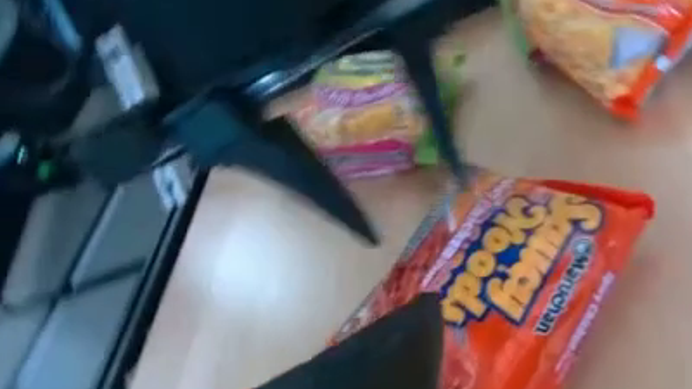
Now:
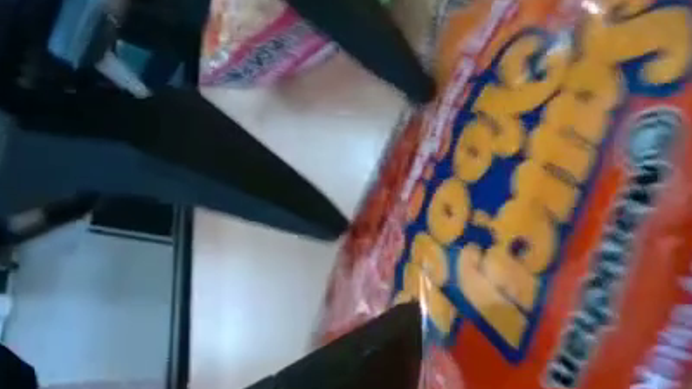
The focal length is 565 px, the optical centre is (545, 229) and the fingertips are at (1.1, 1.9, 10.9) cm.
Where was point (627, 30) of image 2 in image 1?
[573, 208]
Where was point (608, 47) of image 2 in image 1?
[564, 212]
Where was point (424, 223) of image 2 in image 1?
[465, 268]
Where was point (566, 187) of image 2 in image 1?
[546, 260]
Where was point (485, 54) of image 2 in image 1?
[497, 200]
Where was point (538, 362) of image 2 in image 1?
[530, 324]
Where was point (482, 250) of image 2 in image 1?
[502, 280]
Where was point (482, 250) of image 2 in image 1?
[502, 280]
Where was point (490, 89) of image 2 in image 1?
[502, 215]
